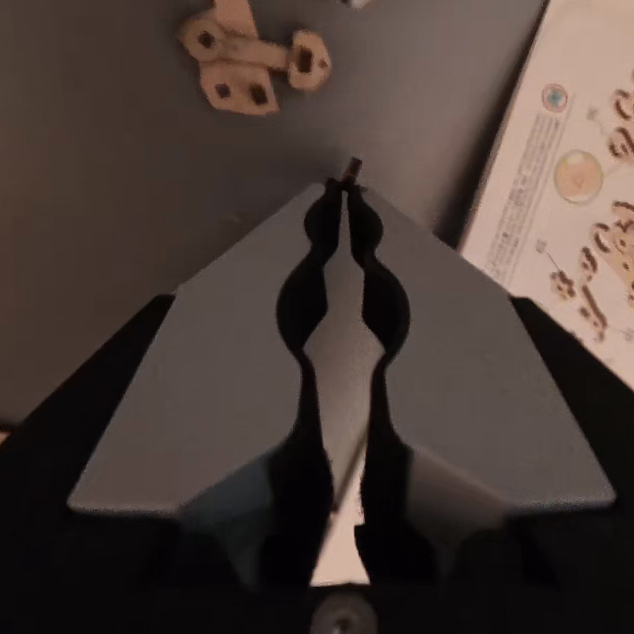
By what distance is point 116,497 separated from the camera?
0.231 ft

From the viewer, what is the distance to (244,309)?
9.4cm

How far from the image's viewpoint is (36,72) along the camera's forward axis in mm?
147

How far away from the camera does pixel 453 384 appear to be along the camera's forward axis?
0.080m

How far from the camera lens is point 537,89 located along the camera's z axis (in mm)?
148

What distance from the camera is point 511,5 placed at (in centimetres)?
14.6

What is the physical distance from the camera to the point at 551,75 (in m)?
0.148

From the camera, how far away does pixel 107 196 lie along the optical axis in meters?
0.158

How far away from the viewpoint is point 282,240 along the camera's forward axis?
109 millimetres
